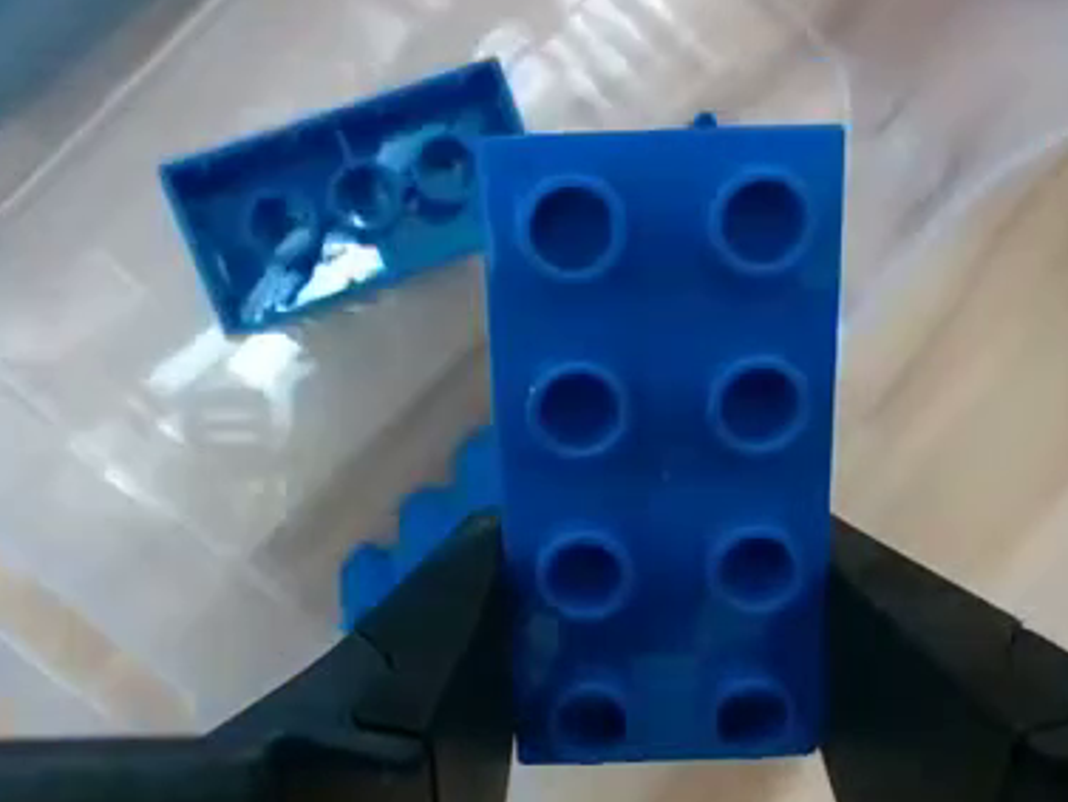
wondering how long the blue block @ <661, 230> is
60 millimeters
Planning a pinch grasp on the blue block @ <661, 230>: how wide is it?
31 millimeters
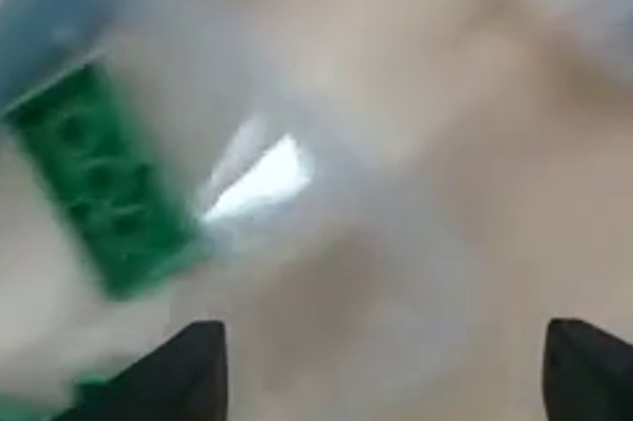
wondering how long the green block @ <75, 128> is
64 millimeters
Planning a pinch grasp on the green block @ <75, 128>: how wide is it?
31 millimeters
